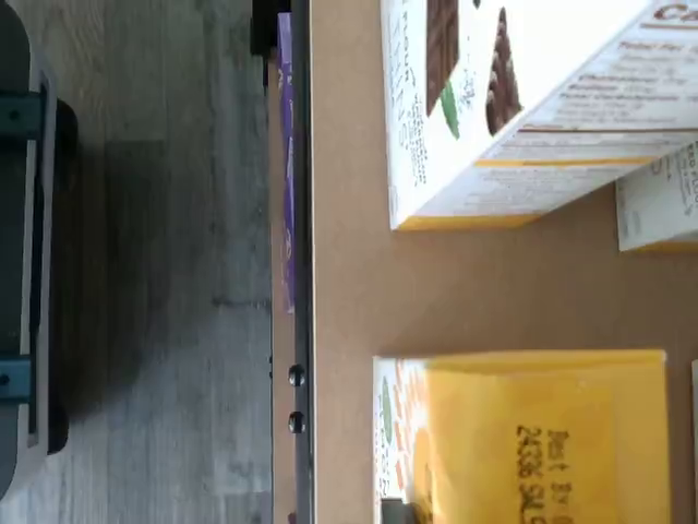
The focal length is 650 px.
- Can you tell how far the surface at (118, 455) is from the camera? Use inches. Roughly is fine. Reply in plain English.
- About 36 inches from the camera.
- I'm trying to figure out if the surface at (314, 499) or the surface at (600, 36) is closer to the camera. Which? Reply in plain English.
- The surface at (600, 36) is nearer.
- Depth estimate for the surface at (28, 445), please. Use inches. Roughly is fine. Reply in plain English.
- Looks like 25 inches.
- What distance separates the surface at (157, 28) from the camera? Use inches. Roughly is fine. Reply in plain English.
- The depth is 40 inches.
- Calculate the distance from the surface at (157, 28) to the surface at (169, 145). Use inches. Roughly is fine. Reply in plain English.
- Estimated: 7 inches.
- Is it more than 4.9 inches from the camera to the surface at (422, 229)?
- yes
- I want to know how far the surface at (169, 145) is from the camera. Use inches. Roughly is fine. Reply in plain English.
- 39 inches from the camera.
